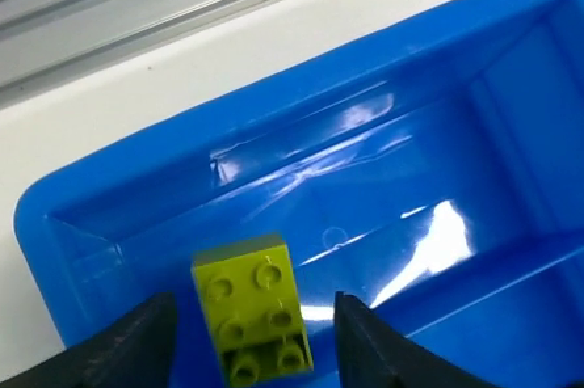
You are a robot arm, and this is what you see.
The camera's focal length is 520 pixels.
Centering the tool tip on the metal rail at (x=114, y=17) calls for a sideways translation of 67 millimeters to the left.
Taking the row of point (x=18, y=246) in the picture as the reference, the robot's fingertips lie below it.
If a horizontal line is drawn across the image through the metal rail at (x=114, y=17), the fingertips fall below it.
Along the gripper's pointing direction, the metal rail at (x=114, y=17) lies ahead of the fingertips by 151 millimeters.
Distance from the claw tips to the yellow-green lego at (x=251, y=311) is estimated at 22 millimeters.
